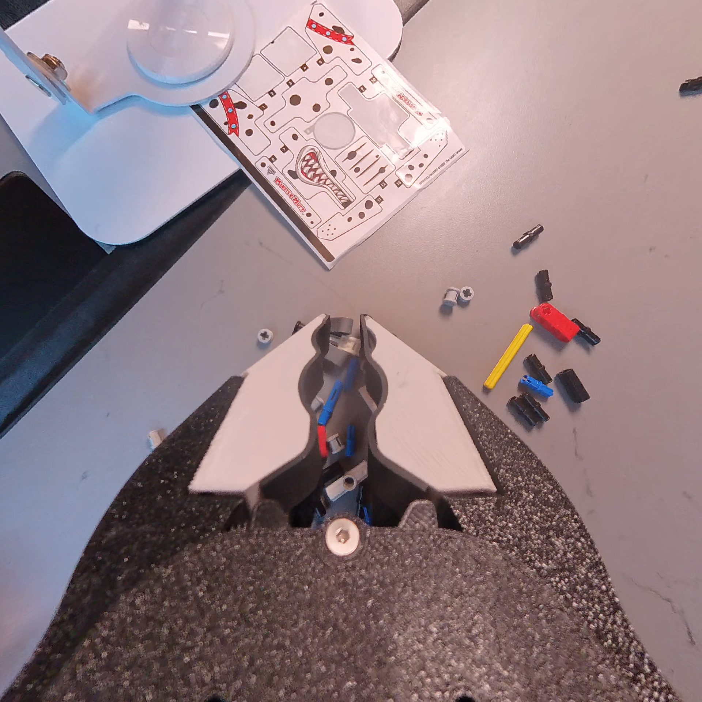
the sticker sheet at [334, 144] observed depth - 6.6in
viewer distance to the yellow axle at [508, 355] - 5.9in
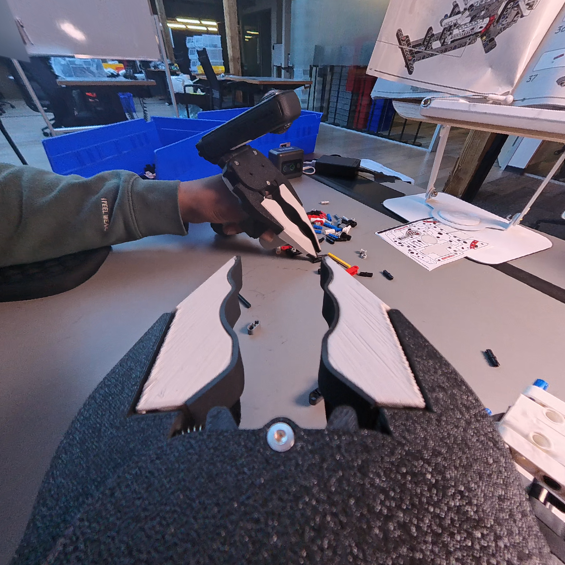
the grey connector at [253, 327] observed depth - 9.6in
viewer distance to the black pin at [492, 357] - 8.5in
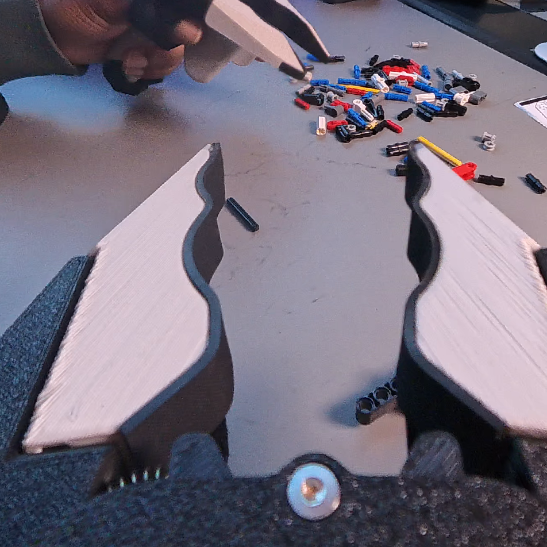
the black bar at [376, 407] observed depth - 7.2in
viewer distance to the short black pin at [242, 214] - 10.5in
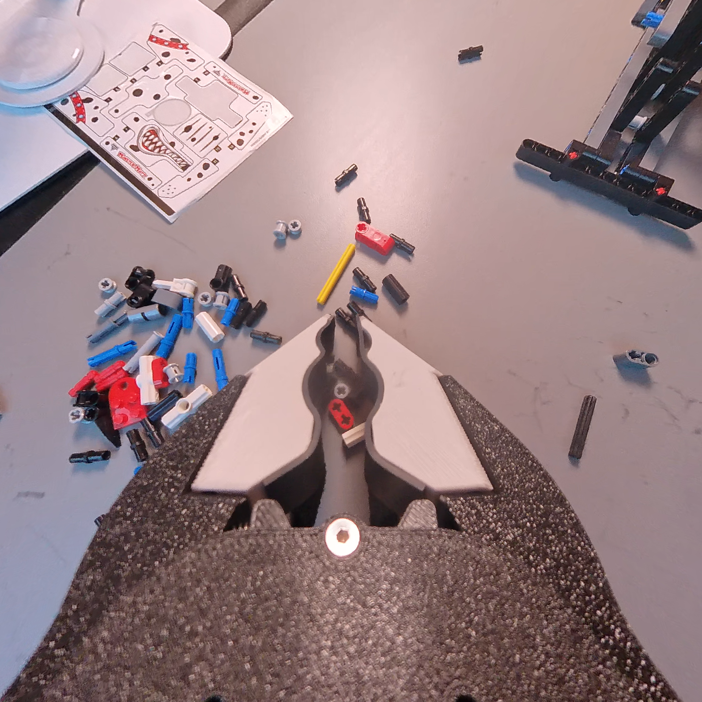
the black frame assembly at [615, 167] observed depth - 7.0in
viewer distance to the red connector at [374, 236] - 6.4in
